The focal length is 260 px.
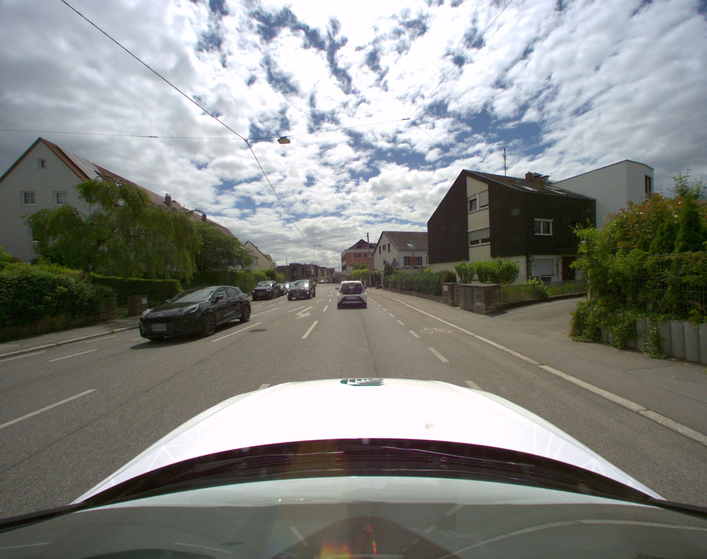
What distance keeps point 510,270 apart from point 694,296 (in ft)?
39.8

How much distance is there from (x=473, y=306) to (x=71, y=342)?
46.7ft

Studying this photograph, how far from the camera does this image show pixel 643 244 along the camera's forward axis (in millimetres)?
5190

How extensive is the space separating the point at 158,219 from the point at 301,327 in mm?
10676

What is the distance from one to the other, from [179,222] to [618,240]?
17449 millimetres

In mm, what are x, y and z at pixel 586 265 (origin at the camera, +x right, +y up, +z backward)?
(5182, 274, -6013)

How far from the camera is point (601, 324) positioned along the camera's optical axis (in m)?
5.49

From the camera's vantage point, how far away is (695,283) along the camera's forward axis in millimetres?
4104

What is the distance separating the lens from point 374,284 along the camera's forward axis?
39355 millimetres

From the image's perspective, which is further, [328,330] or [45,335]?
[45,335]

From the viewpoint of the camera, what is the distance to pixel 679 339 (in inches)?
166

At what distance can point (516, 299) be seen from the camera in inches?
453

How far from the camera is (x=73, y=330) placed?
385 inches

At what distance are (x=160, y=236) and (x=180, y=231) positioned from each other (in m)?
4.23

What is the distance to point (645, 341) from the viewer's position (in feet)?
15.0

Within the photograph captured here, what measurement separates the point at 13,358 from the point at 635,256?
14111 mm

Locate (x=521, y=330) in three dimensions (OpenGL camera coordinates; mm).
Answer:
(4380, -1387, -7088)

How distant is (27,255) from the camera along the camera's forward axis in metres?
21.7

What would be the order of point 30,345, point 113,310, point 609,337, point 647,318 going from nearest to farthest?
point 647,318 < point 609,337 < point 30,345 < point 113,310

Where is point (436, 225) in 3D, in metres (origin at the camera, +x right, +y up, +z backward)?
(7.69, 5.14, -26.15)

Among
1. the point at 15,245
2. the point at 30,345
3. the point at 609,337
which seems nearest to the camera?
the point at 609,337

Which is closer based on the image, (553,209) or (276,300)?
(553,209)

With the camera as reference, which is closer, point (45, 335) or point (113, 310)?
point (45, 335)
